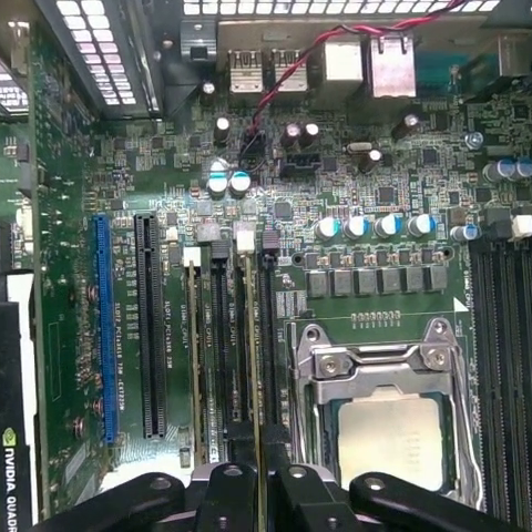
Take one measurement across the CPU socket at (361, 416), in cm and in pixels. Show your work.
True size ≈ 7.6 cm
Opposite edges: (292, 419), (468, 412)
Size in the image = √((468 - 292)² + (419 - 412)²) = 176 px
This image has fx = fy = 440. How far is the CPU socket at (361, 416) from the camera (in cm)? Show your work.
Distance = focal length · true size / size in the image = 440 · 7.6 / 176 = 19.0 cm
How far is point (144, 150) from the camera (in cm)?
18.7
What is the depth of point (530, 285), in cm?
18.9
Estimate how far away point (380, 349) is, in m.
0.184
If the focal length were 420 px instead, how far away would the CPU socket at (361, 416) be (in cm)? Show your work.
Distance = focal length · true size / size in the image = 420 · 7.6 / 176 = 18.1 cm
